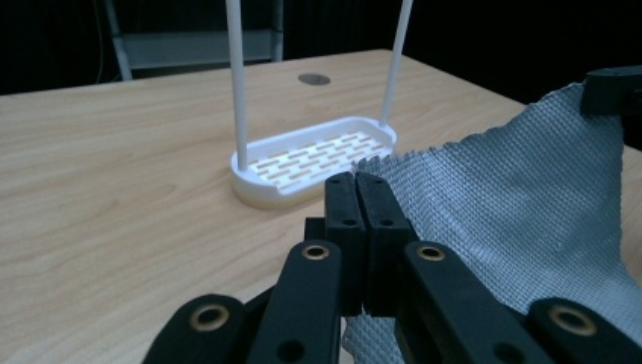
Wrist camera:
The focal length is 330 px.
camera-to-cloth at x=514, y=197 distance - 18.6 cm
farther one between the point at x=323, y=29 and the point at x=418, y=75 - the point at x=323, y=29
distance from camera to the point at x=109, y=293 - 18.9 cm
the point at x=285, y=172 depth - 27.8 cm
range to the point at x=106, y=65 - 161.3 cm
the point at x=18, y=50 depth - 118.0 cm
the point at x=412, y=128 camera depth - 39.9 cm
